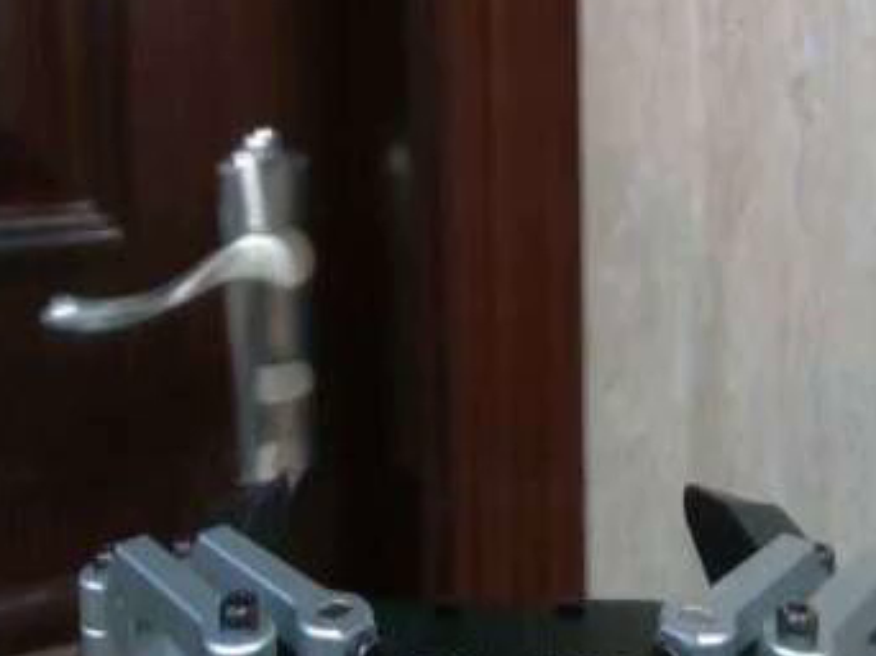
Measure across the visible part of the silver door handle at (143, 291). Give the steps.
True span ≈ 13.8 cm
Edge pixels: (42, 316), (312, 251)
Apparent span = √((312 − 42)² + (316 − 251)²) = 278 px
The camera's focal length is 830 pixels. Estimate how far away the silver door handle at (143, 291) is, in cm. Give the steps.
Distance from the camera = focal length × true span / apparent span = 830 × 13.8 / 278 = 41.2 cm
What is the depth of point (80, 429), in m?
0.43
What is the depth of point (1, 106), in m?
0.41
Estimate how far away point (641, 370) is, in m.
0.43
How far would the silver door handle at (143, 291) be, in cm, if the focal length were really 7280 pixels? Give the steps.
Distance from the camera = focal length × true span / apparent span = 7280 × 13.8 / 278 = 361.4 cm
